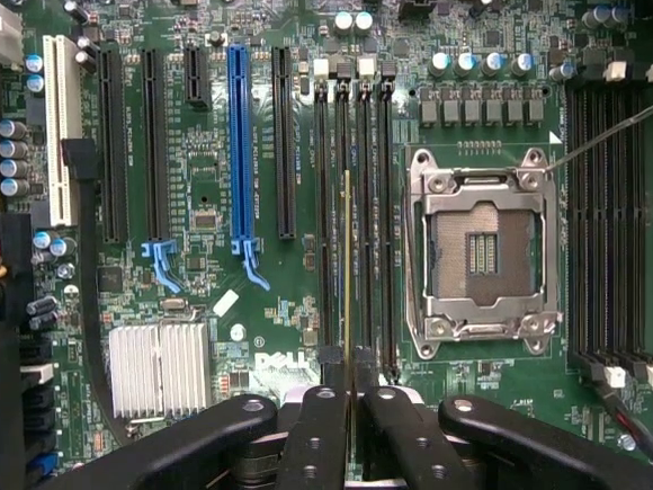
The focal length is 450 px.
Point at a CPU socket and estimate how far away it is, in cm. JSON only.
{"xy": [481, 225], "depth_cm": 21.7}
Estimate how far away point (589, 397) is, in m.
0.225
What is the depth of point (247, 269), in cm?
20.1
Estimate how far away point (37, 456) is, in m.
0.210
